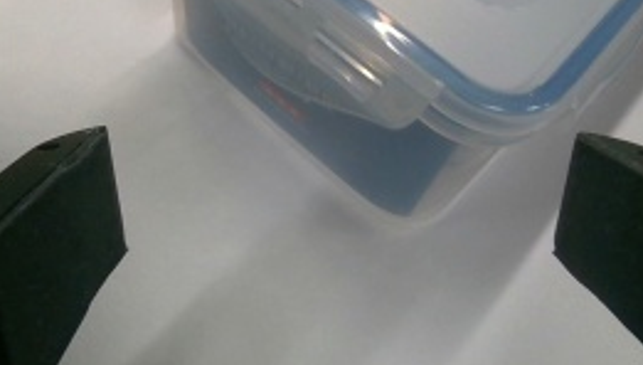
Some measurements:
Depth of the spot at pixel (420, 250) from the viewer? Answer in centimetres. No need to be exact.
approximately 16 centimetres
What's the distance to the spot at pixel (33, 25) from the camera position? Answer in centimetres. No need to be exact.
approximately 18 centimetres
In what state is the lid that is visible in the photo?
The lid is in place and appears to be shut.
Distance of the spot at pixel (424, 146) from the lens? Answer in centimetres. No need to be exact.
approximately 14 centimetres
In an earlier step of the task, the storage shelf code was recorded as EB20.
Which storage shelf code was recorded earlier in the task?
EB20
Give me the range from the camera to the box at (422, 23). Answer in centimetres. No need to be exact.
approximately 12 centimetres
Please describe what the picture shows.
The picture shows two dark gripper fingers on either side of a pale surface, with a clear plastic container that has a blue-edged lid in front of them.
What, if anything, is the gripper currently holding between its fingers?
The gripper is not holding anything.
